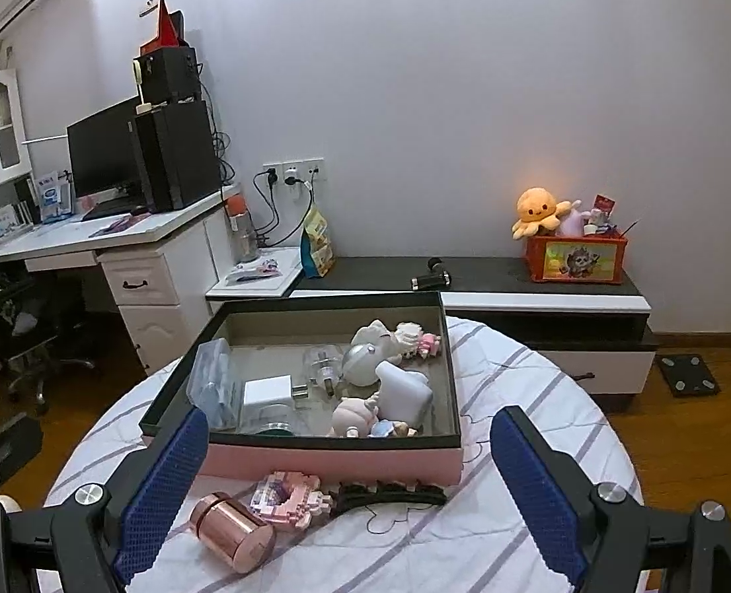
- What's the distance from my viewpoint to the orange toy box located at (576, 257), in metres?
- 1.174 metres
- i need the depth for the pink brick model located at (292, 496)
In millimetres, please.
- 282 millimetres
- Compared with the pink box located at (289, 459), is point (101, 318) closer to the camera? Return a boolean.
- False
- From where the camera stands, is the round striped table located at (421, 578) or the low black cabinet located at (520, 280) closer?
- The round striped table
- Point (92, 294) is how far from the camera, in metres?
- 2.027 metres
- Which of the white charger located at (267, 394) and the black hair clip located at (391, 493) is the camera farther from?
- The white charger
